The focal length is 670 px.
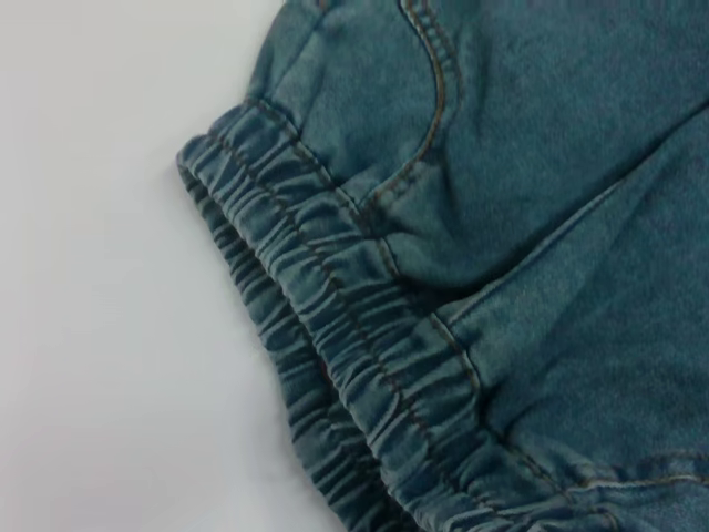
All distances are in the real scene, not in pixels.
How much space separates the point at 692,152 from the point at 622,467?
121 millimetres

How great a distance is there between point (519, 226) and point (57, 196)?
0.192m

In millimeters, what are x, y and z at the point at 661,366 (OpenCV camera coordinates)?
(110, 34, 238)

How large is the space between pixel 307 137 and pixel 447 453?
0.131 meters

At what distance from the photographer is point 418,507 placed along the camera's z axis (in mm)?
231

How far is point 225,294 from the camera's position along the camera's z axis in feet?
0.885

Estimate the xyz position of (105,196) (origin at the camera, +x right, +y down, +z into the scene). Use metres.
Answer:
(-0.102, -0.031, 0.287)

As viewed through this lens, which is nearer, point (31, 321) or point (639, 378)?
point (639, 378)

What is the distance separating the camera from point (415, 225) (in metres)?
0.259

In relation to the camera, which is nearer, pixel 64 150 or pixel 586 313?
pixel 586 313

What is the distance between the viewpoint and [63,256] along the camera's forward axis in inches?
11.09

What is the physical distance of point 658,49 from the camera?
0.275 metres

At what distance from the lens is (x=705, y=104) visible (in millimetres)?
268

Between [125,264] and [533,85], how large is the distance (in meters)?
0.180

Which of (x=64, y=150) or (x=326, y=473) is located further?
(x=64, y=150)

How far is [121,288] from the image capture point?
27.5cm

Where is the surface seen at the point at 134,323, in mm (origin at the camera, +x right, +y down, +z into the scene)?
(-85, 22, 271)

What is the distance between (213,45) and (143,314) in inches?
4.81

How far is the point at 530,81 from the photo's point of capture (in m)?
0.273

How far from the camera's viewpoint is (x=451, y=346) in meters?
0.242

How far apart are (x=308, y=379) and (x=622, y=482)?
113mm
